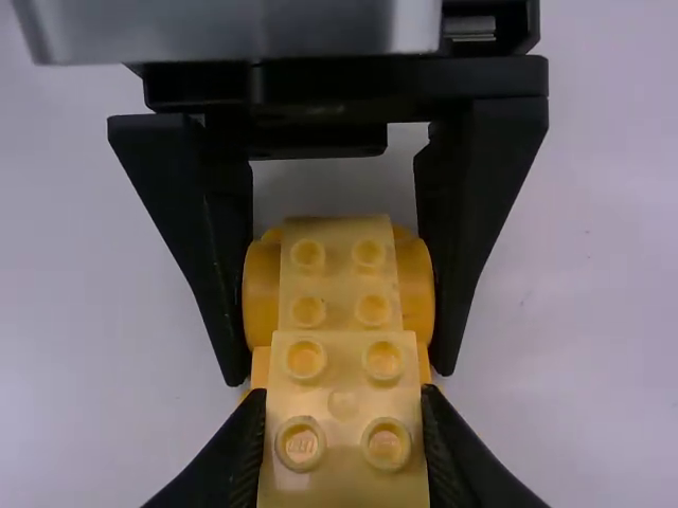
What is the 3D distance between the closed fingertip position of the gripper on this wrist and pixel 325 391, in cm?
1.0

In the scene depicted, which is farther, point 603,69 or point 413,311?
point 603,69

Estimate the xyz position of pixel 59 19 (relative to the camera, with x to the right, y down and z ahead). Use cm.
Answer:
(-3.3, -2.9, 4.9)

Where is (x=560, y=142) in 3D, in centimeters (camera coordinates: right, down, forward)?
(10.0, -5.3, 18.8)

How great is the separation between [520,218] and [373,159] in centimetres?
6.6

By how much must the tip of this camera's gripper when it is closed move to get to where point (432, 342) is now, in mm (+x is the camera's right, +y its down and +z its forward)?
(26, -10, 27)

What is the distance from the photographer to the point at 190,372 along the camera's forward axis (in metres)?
0.14

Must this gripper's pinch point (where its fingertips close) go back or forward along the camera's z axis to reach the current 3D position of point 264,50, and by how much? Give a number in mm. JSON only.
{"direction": "back", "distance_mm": 45}

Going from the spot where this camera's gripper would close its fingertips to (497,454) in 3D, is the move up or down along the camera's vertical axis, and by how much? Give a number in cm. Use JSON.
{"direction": "down", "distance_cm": 2.5}

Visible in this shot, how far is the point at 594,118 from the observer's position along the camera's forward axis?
19.5 centimetres

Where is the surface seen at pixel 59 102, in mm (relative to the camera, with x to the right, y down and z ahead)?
(-138, -77, 202)

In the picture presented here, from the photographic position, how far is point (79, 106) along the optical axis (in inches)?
7.89

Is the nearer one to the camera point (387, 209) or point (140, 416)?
point (140, 416)

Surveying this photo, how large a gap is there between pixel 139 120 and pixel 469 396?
123 mm

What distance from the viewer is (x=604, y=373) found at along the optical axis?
0.14 m

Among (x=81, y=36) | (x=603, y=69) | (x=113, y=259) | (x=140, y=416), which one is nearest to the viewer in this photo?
(x=81, y=36)

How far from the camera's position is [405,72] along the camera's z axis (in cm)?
9.0

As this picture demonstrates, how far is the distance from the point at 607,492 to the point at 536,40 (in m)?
0.13

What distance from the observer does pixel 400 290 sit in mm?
111

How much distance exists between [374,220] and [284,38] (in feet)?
0.23

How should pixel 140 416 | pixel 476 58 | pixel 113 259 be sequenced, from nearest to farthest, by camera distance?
pixel 476 58, pixel 140 416, pixel 113 259

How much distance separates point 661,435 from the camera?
129 millimetres

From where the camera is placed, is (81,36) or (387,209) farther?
(387,209)

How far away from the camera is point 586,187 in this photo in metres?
0.17

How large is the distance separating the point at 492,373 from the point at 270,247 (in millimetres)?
84

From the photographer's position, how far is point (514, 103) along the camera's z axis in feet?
0.30
